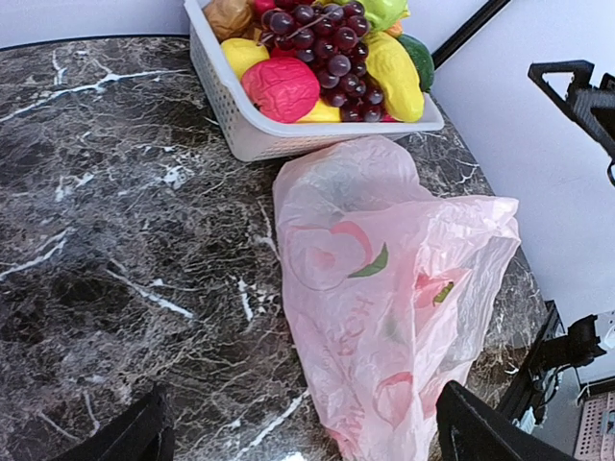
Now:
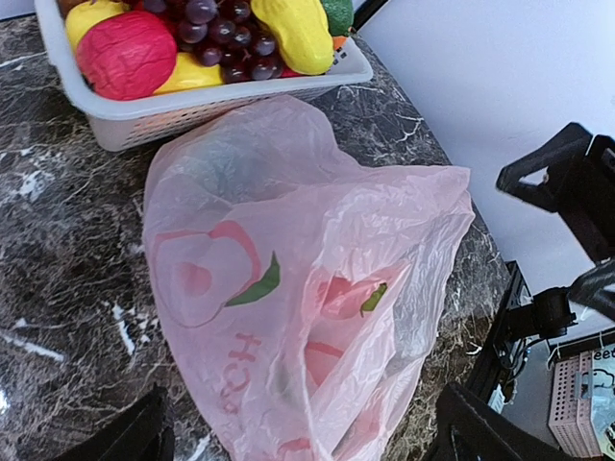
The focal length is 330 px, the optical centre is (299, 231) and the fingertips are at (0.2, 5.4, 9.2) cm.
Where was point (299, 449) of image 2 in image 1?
[395, 383]
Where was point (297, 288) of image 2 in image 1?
[402, 268]
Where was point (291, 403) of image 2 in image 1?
[397, 341]
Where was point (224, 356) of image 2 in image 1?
[346, 311]
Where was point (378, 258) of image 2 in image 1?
[450, 259]
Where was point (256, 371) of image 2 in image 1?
[369, 323]
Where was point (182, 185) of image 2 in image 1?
[308, 193]
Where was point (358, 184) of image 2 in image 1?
[446, 200]
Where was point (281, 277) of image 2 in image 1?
[388, 260]
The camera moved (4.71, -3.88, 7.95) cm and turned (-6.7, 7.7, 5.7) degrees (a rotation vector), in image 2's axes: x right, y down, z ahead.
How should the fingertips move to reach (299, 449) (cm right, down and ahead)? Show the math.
Same point in image 1: (395, 383)
Lens distortion: too large to triangulate
Depth ≈ 14.8 cm
Right of the camera ≈ 0.0 cm
Down from the camera ≈ 11.5 cm
From the fingertips = (right, down, depth) - fingertips = (0.0, 11.5, 14.8) - (0.2, 5.4, 9.2) = (-0.2, 6.1, 5.6) cm
Would closing now pinch that exact spot? no
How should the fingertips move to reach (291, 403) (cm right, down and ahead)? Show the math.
Same point in image 1: (397, 341)
Lens distortion: large, but it mostly cancels out here
Without the rotation = (397, 341) rotated by (6.7, -7.7, -5.7) degrees = (356, 289)
Shift in y = 289 - 403 = -114 px
Pixels from centre = 289 - 231 = 58 px
Depth = (focal length · move down - pixels from centre · move ahead) / shift = (330 · (-3.88) - 58 · 7.95) / (-114) = (-1280.4 - 461.1) / (-114) = -1741.5 / (-114) = 15.3 cm
Right of the camera ≈ -0.4 cm
Down from the camera ≈ 8.8 cm
From the fingertips = (right, down, depth) - fingertips = (-0.4, 8.8, 15.3) - (0.2, 5.4, 9.2) = (-0.6, 3.4, 6.1) cm
Would closing now pinch that exact spot? no
